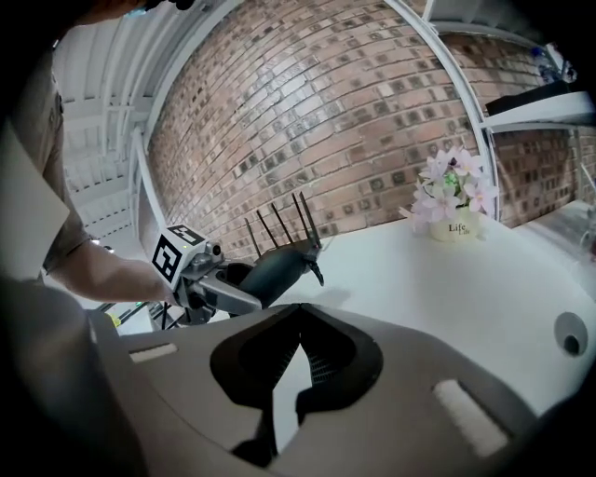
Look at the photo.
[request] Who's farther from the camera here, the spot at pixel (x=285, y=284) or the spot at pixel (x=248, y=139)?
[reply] The spot at pixel (x=248, y=139).
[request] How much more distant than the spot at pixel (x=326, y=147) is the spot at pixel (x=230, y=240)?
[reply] 44 cm.
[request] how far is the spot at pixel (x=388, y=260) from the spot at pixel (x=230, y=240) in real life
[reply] 90 cm.
